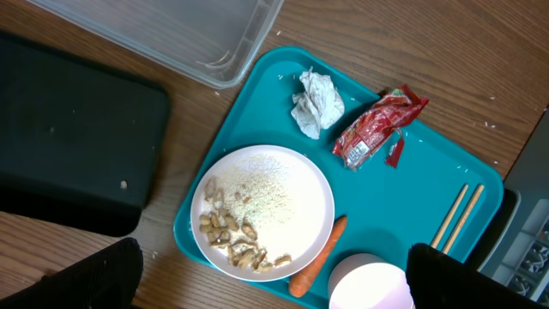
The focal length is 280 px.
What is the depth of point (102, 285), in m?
0.075
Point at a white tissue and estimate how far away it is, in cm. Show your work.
Location: (319, 110)
Edges: (295, 119), (332, 84)
Span in pixels = sqrt((332 - 295)**2 + (119 - 84)**2) = 51 px
Physical span ~ 6.1 cm
Distance from the camera = focal length * physical span / span in pixels = 280 * 6.1 / 51 = 33.5 cm
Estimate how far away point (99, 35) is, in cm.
31.8
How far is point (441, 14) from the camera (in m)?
0.369
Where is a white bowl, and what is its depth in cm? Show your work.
Location: (311, 184)
Edges: (190, 213), (334, 213)
Span in pixels = 334 - 190 = 144 px
Physical span ~ 18.7 cm
Distance from the camera = focal length * physical span / span in pixels = 280 * 18.7 / 144 = 36.4 cm
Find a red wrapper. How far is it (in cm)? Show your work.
Location: (393, 112)
Edges: (355, 170), (410, 90)
Span in pixels = sqrt((410 - 355)**2 + (170 - 90)**2) = 97 px
Physical span ~ 12.2 cm
Distance from the camera = focal length * physical span / span in pixels = 280 * 12.2 / 97 = 35.2 cm
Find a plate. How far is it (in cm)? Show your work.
Location: (294, 172)
Edges: (190, 213), (334, 213)
Span in pixels = 334 - 190 = 144 px
Physical span ~ 18.7 cm
Distance from the camera = focal length * physical span / span in pixels = 280 * 18.7 / 144 = 36.4 cm
